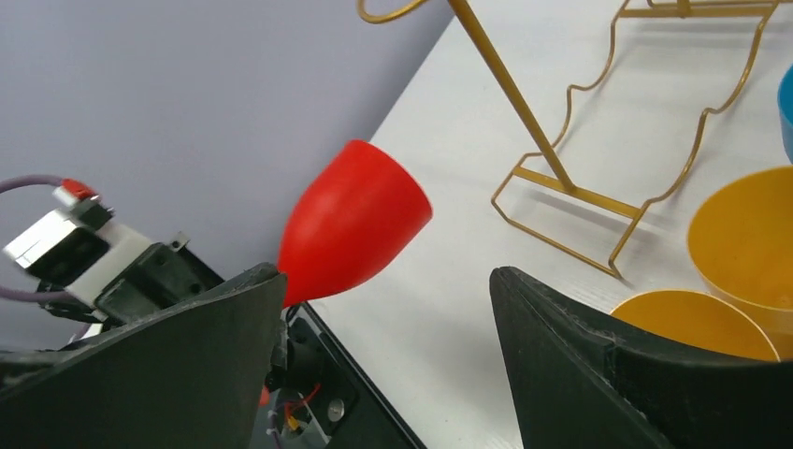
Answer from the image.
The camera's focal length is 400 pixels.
Scanning the photo bottom row first and moving up, which gets encountered earlier, the blue cup at column 785, row 140 or the yellow cup at column 742, row 224?

the yellow cup

Rotating the image by a full turn, which half holds the yellow cup at column 742, row 224, right or left?

right

